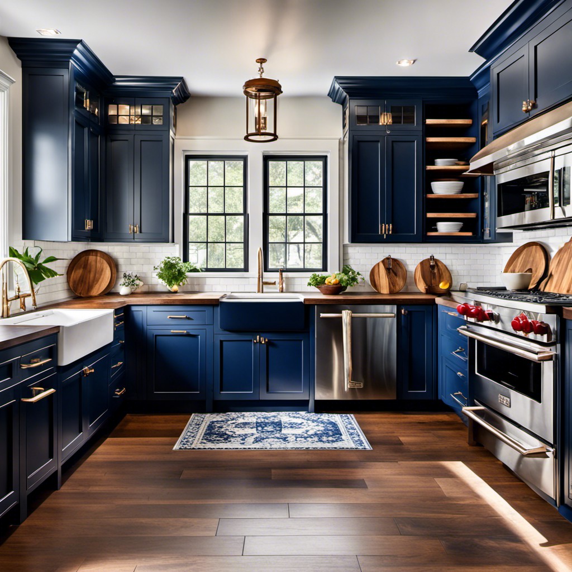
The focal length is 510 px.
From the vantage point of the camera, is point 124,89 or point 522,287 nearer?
point 522,287

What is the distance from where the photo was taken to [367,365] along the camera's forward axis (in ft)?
14.0

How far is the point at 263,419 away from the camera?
410 centimetres

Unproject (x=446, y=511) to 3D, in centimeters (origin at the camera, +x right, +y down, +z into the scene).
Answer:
(80, 113, 254)

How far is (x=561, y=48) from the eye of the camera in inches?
112

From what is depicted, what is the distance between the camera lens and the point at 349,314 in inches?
165

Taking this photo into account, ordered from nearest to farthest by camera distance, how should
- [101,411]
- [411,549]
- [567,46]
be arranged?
[411,549]
[567,46]
[101,411]

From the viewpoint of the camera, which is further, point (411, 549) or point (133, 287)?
point (133, 287)

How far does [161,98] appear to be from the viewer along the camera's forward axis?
4543 millimetres

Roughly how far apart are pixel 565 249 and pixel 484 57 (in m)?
1.62

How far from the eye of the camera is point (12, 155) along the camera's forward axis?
3.61 metres

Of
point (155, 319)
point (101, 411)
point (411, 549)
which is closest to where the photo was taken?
point (411, 549)

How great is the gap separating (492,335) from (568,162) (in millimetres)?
1080

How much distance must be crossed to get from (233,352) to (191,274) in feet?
3.43

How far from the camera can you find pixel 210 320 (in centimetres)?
425

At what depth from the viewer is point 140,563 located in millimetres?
2092

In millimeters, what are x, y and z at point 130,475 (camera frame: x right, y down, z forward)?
(-918, 1120, 2992)

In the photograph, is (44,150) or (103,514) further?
(44,150)

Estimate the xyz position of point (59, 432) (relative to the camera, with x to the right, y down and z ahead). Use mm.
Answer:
(-1247, 807, 2781)

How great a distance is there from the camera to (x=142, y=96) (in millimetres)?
4547

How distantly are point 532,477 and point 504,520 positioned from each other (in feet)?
1.17

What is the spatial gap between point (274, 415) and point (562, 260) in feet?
8.10

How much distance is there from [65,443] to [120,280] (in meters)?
2.21
